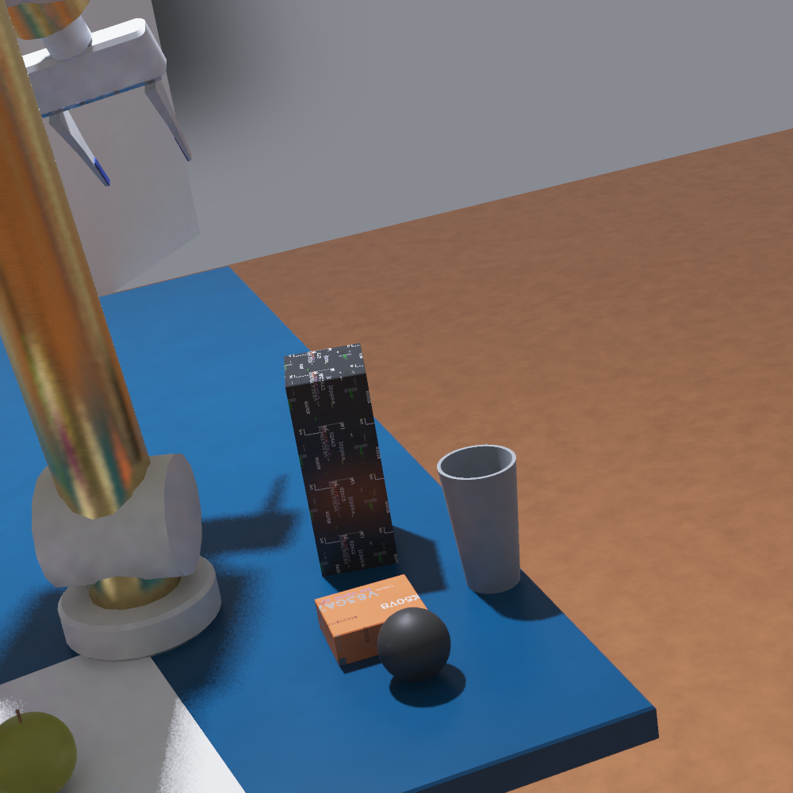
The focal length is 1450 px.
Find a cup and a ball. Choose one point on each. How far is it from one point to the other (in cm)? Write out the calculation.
Cup: at (484, 514), depth ≈ 118.9 cm
Ball: at (413, 644), depth ≈ 108.9 cm
Difference across the image ≈ 10.7 cm
Depth difference = 118.9 − 108.9 = 10.0 cm
Straight-line distance = √(difference across the image² + depth difference²) = √(10.7² + 10.0²) = 14.6 cm
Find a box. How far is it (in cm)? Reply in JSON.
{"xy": [362, 616], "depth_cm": 116.7}
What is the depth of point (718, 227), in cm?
520.1
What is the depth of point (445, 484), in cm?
119.5
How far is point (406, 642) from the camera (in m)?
1.09
